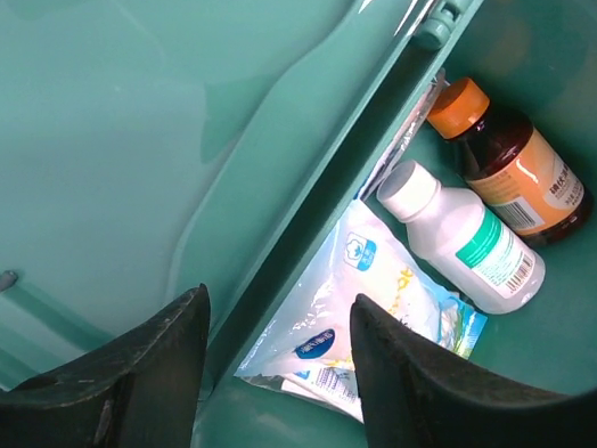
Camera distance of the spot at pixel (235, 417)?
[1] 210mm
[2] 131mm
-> 1
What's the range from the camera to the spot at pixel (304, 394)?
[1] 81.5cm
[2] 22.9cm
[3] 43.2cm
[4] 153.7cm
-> 2
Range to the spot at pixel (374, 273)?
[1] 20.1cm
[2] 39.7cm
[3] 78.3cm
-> 1
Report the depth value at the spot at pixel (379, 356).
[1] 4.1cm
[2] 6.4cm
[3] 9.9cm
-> 3
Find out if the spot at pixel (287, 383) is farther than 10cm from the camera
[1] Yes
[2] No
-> 1
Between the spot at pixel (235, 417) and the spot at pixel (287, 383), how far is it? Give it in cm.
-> 3.2cm
